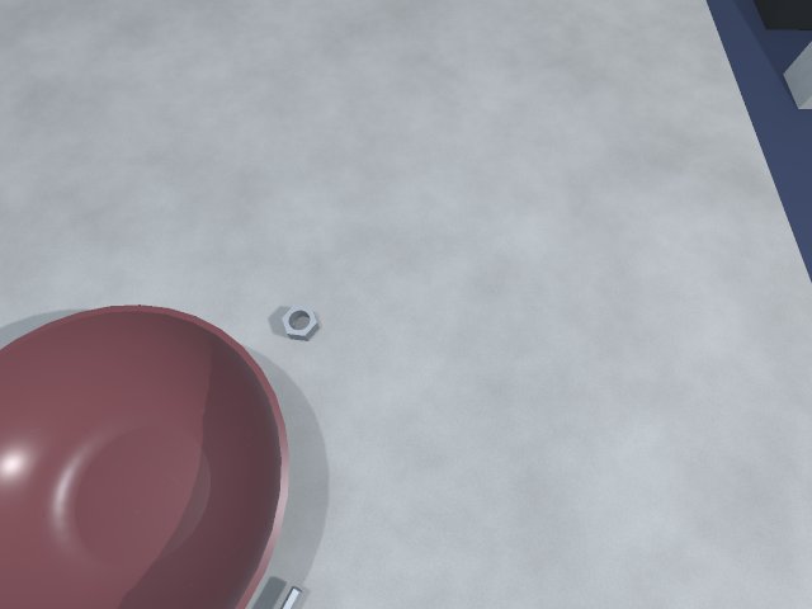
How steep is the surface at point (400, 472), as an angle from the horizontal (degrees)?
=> around 0°
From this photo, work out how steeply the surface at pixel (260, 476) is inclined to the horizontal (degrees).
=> around 47°
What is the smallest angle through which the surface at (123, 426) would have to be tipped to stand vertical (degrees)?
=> around 85°
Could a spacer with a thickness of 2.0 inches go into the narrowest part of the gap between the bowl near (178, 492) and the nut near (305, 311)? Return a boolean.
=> false
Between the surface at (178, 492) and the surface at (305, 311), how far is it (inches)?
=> around 4.0 inches
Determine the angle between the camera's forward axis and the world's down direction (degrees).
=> around 24°
